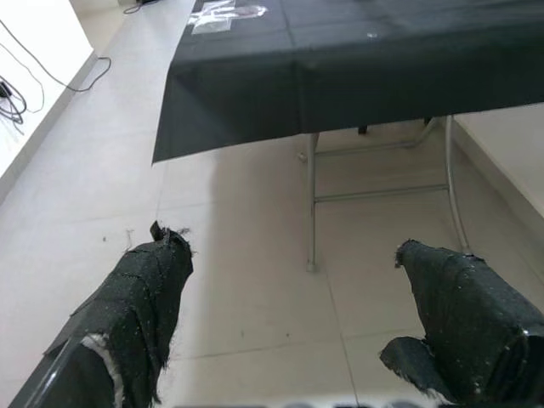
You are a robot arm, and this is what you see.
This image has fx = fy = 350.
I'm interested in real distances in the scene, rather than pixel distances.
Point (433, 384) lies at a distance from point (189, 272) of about 0.071 metres.
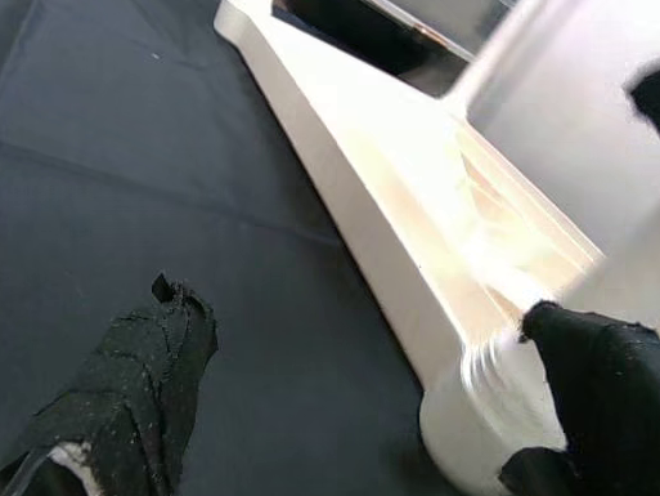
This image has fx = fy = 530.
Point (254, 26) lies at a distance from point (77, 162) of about 0.295 metres.
